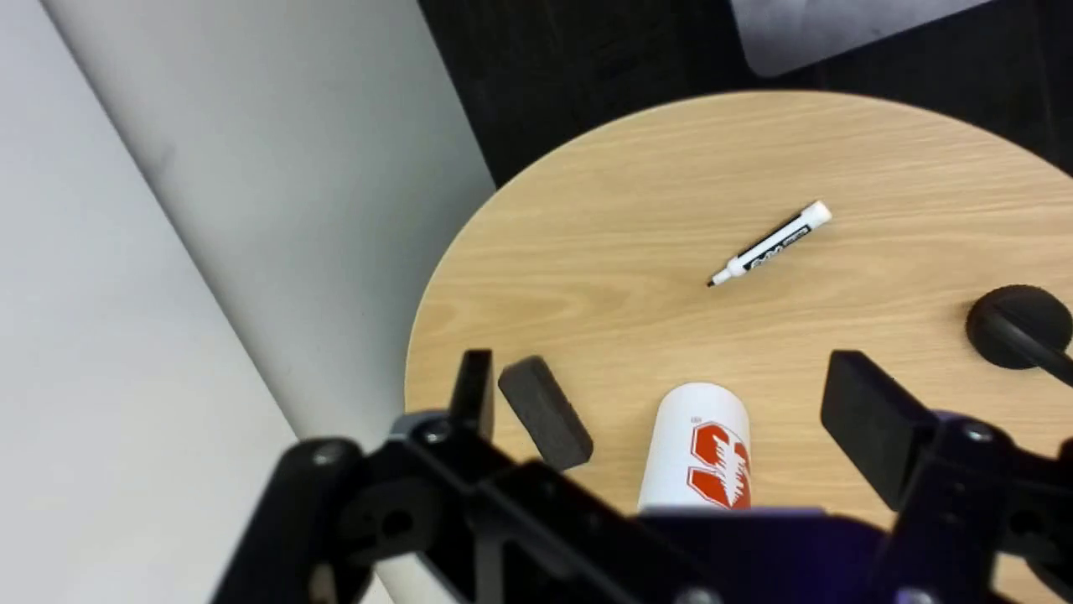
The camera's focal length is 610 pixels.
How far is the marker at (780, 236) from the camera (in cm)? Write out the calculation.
Real span: about 11.7 cm
Edge pixels: (707, 284), (827, 207)
Span in pixels = sqrt((827 - 707)^2 + (284 - 207)^2) = 143 px
Depth = focal length * real span / span in pixels = 610 * 11.7 / 143 = 49.9 cm
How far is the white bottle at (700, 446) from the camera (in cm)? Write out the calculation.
Real span: about 8.8 cm
Edge pixels: (650, 446), (749, 446)
Span in pixels = 749 - 650 = 99 px
Depth = focal length * real span / span in pixels = 610 * 8.8 / 99 = 54.2 cm
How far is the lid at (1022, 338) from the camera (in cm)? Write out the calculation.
Real span: about 6.9 cm
Edge pixels: (1014, 369), (1037, 287)
Span in pixels = sqrt((1037 - 1014)^2 + (369 - 287)^2) = 85 px
Depth = focal length * real span / span in pixels = 610 * 6.9 / 85 = 49.5 cm
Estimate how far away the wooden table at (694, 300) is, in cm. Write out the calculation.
Real span: about 49.6 cm
Edge pixels: (427, 287), (966, 314)
Span in pixels = sqrt((966 - 427)^2 + (314 - 287)^2) = 540 px
Depth = focal length * real span / span in pixels = 610 * 49.6 / 540 = 56.0 cm
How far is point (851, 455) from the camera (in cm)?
14.6
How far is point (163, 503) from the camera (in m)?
0.511
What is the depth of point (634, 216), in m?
0.563
